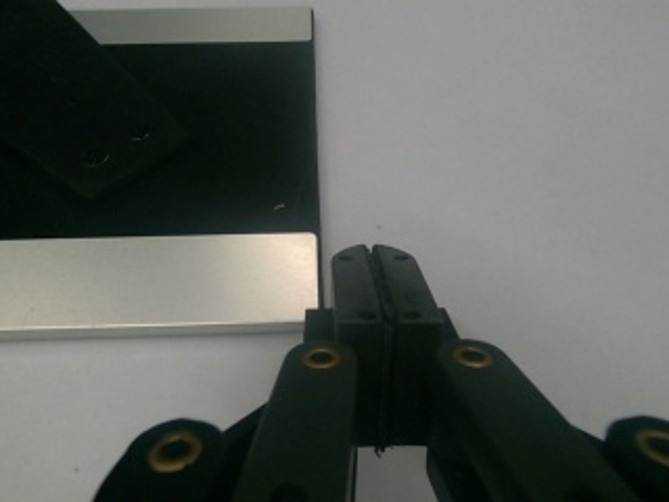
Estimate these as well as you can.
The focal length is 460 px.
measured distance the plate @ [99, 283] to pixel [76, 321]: 1.2 centimetres.
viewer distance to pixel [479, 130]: 17.2 centimetres.
